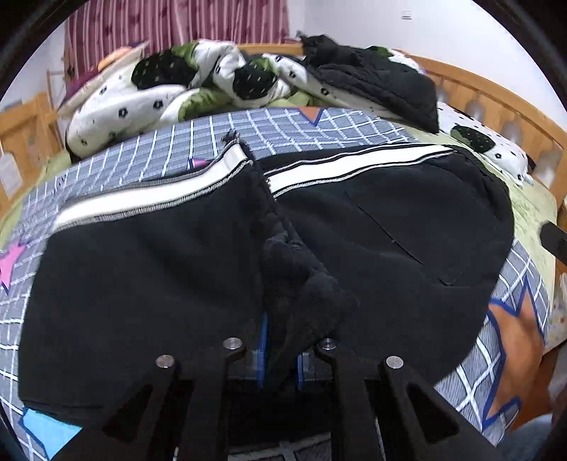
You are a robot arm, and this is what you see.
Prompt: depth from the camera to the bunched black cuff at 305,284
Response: 0.136 m

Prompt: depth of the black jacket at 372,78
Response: 0.496 m

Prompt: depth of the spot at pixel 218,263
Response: 0.154 m

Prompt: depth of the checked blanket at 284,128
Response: 0.393 m

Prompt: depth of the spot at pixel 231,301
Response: 0.137 m

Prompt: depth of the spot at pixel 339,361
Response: 0.076 m

